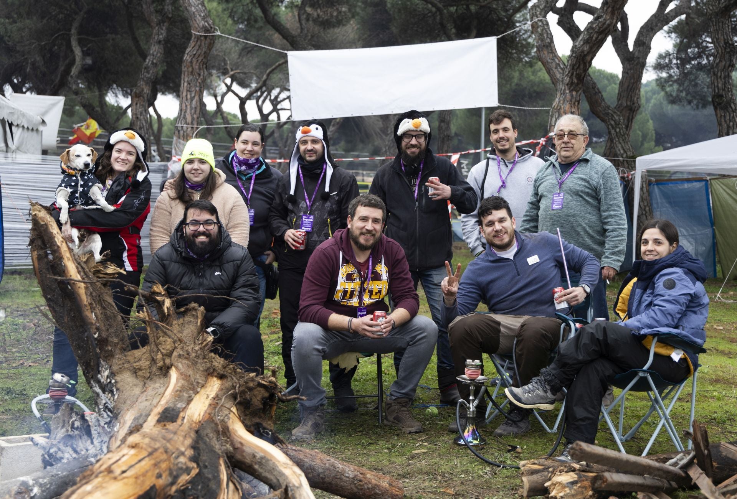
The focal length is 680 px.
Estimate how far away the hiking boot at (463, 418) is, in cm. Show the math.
Edge pixels: (448, 426), (485, 418)
True span ~ 23.7 cm
Apparent span = sqrt((485 - 448)**2 + (426 - 418)**2) = 38 px
Depth = focal length * true span / apparent span = 680 * 23.7 / 38 = 424.1 cm
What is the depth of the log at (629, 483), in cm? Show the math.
Edge pixels: (592, 480), (677, 485)
True span ~ 36.1 cm
Apparent span = sqrt((677 - 592)**2 + (485 - 480)**2) = 85 px
Depth = focal length * true span / apparent span = 680 * 36.1 / 85 = 288.8 cm
